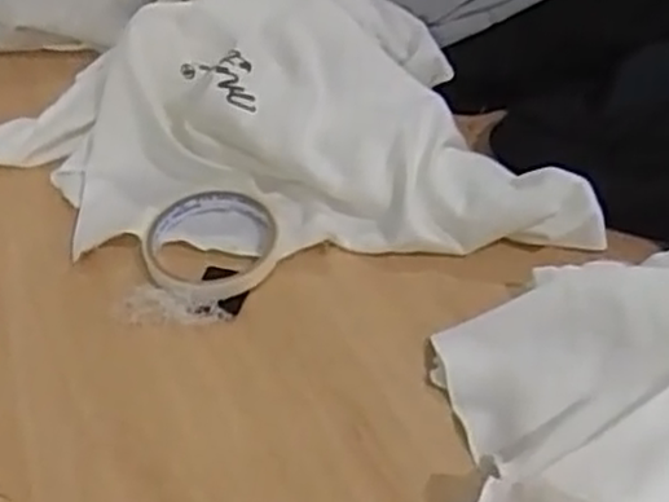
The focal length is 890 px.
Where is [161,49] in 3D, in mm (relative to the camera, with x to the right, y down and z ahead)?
(-128, -147, 635)

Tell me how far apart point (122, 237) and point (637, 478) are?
33.2 centimetres

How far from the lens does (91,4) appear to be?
0.77 metres

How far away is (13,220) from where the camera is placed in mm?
598

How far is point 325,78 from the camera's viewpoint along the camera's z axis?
0.64 m

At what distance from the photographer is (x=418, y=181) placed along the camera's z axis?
58.8cm

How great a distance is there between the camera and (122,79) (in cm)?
63.7

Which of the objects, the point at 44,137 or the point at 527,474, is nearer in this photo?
the point at 527,474

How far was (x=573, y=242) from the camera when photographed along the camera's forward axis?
1.887ft

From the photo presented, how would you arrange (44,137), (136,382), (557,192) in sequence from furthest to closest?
(44,137) > (557,192) > (136,382)

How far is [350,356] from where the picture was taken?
0.52m

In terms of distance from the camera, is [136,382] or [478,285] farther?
[478,285]

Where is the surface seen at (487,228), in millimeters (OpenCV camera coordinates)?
(95, -15, 570)

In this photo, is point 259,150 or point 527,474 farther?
point 259,150

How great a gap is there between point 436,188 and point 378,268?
2.56 inches

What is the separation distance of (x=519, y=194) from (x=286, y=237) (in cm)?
15.0

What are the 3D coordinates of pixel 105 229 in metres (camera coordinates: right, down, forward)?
(-0.150, -0.014, 0.574)

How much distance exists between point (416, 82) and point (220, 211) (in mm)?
178

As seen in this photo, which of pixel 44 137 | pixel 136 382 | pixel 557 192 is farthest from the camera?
pixel 44 137

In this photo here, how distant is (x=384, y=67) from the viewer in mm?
652

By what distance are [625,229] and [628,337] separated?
0.380 ft

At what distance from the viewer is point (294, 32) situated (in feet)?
2.13

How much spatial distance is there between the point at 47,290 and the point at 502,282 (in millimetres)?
282
